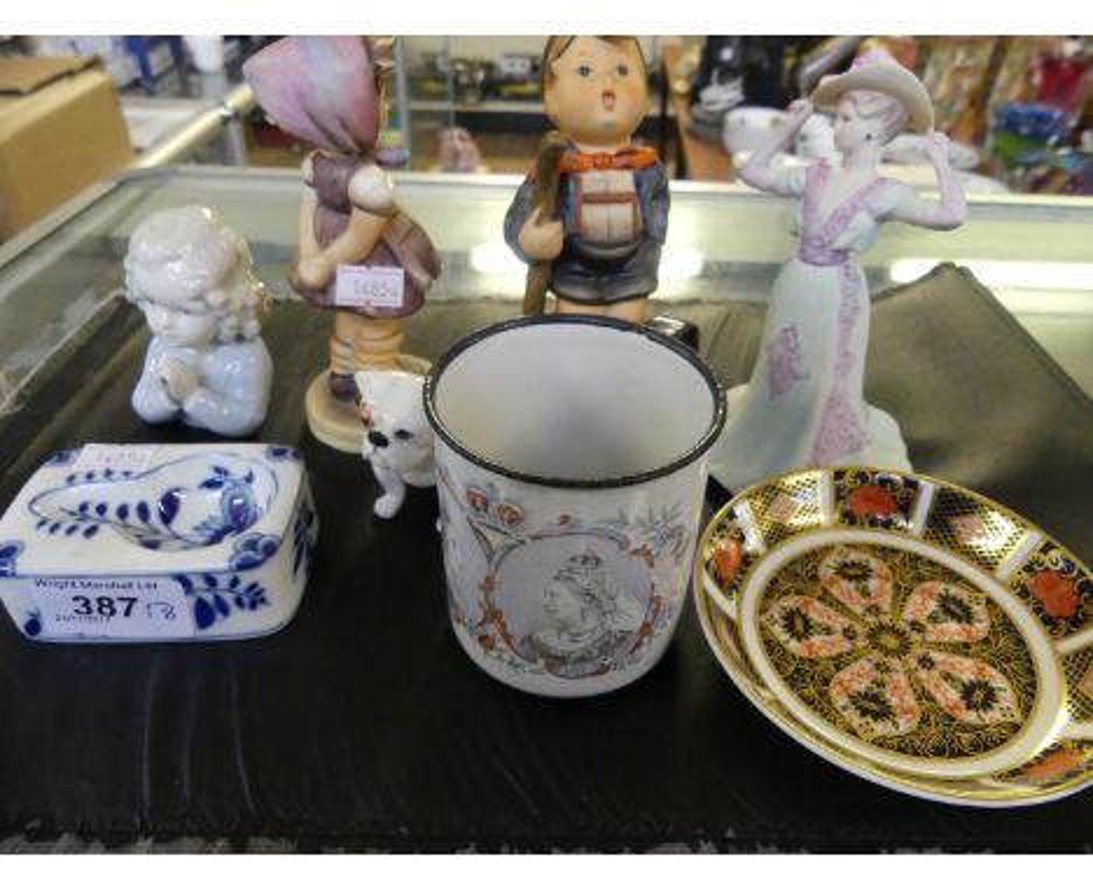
From the viewpoint of this photo, the girl figure's pink hat @ 321,89 is forty-six centimetres away.
Along the camera's viewing axis, the lady figurine in pink dress @ 832,286 is forty-eight centimetres out.
The camera is separated from the white dog figurine @ 395,435 by forty-seven centimetres.
distance from the white dog figurine @ 395,435 to the lady figurine in pink dress @ 832,286 is roughly fifteen centimetres
In the real scene, the girl figure's pink hat @ 321,89 and the lady figurine's wide-brim hat @ 881,82 are separated by eighteen centimetres, point to point.
The camera is separated from the lady figurine's wide-brim hat @ 881,82 by forty-four centimetres.
